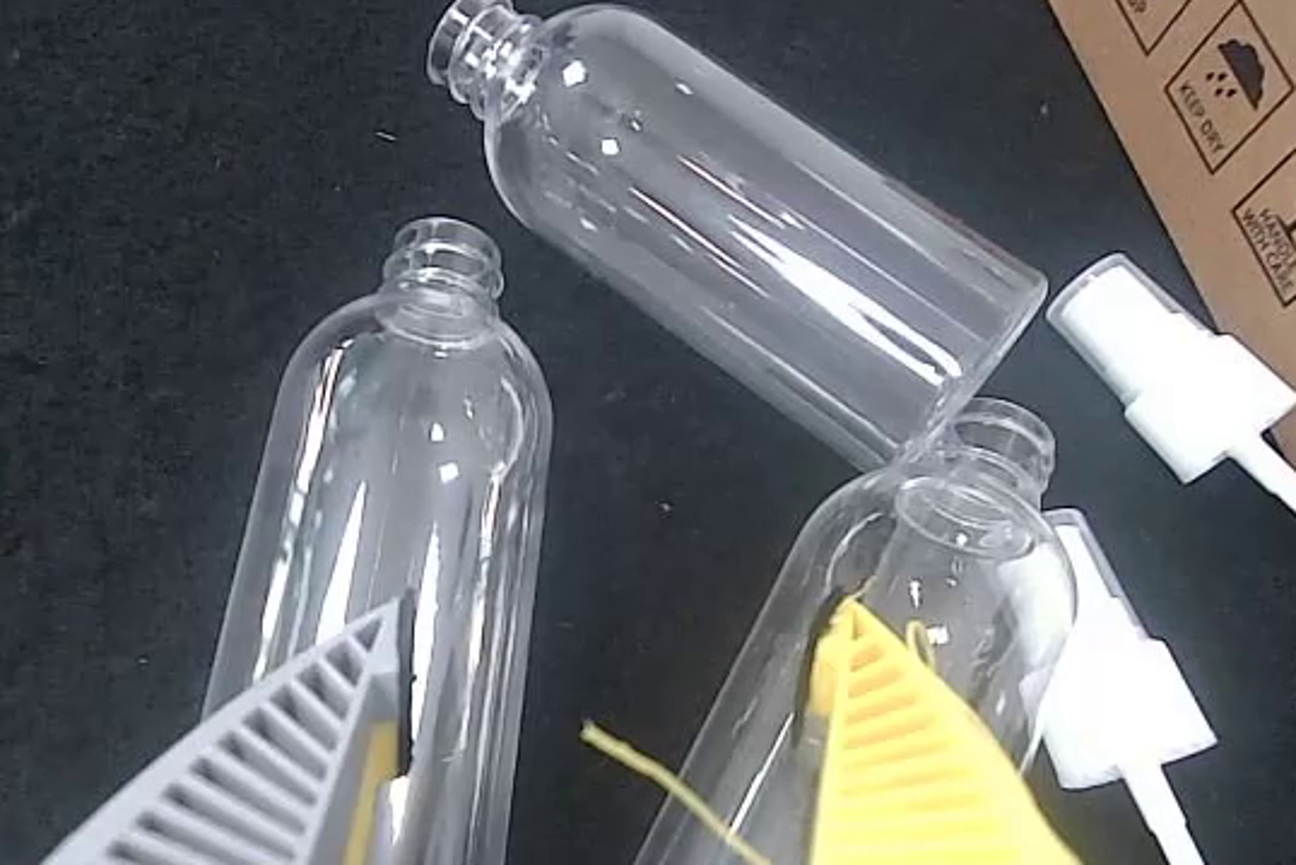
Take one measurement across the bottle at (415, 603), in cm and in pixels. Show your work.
Real size: about 4.7 cm
Edge pixels: (235, 584), (528, 616)
Apparent size = sqrt((528 - 235)^2 + (616 - 584)^2) = 295 px
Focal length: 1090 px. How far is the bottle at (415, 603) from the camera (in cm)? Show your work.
Distance = focal length * real size / apparent size = 1090 * 4.7 / 295 = 17.4 cm
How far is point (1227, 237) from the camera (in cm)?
22.6
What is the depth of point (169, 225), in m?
0.210
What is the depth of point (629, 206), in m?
0.191
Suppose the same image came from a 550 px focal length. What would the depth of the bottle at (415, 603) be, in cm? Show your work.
Distance = focal length * real size / apparent size = 550 * 4.7 / 295 = 8.8 cm
